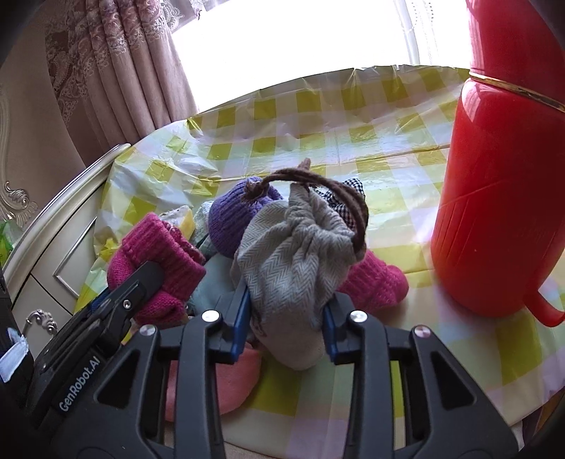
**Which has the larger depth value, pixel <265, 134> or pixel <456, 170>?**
Pixel <265, 134>.

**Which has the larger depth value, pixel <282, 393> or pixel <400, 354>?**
Pixel <282, 393>.

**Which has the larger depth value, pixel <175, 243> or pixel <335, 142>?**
Pixel <335, 142>.

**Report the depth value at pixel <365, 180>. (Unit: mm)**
318 millimeters.

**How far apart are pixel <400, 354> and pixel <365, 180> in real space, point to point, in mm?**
291 millimeters.

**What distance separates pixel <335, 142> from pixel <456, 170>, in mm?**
347 millimeters.

